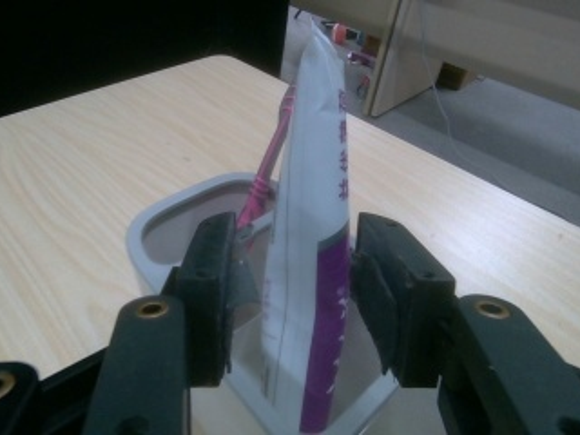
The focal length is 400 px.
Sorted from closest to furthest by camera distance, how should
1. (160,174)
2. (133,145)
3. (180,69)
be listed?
(160,174)
(133,145)
(180,69)

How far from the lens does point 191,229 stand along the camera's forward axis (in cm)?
18.3

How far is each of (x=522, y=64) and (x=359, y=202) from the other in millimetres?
1315

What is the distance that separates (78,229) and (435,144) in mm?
1637

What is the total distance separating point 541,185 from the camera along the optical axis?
1561 mm

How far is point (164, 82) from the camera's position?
489 mm

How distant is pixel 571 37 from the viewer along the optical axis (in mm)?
1243

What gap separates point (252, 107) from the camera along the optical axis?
0.47 m

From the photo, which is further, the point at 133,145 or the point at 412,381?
the point at 133,145

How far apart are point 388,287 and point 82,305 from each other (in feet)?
0.77

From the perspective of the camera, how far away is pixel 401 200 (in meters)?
0.37

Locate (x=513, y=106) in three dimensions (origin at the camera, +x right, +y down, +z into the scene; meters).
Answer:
(1.108, -0.555, 2.037)

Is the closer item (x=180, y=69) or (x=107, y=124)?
(x=107, y=124)

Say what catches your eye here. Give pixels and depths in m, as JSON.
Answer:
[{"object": "pink toothbrush", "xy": [267, 171], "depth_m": 0.183}]

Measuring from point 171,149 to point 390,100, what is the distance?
163.0 cm

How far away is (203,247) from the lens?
8.5cm

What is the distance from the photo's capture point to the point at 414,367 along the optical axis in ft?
0.26

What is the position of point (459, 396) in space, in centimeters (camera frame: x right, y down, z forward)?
(2.9, 3.1, 7.0)
